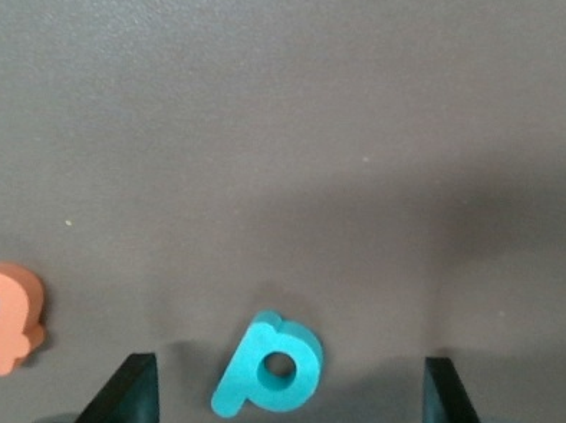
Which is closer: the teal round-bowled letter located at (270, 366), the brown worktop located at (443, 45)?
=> In the depth comparison of the teal round-bowled letter located at (270, 366) and the brown worktop located at (443, 45), the closer one is the brown worktop.
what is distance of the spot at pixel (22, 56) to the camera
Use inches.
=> The camera is separated from the spot at pixel (22, 56) by 6 in.
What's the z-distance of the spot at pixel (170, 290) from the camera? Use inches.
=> From the viewpoint of this photo, the spot at pixel (170, 290) is 7 in away.
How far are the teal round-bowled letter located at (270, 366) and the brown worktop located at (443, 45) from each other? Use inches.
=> The distance from the teal round-bowled letter located at (270, 366) to the brown worktop located at (443, 45) is 4 in.
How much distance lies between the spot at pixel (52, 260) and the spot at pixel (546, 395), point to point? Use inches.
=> Straight-line distance, the spot at pixel (52, 260) to the spot at pixel (546, 395): 6 in.
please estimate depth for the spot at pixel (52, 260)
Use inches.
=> In camera coordinates, the spot at pixel (52, 260) has a depth of 7 in.
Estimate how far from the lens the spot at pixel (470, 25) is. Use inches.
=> Along the camera's viewing axis, the spot at pixel (470, 25) is 6 in out.
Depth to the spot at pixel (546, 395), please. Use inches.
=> Relative to the camera, the spot at pixel (546, 395) sits at a depth of 6 in.
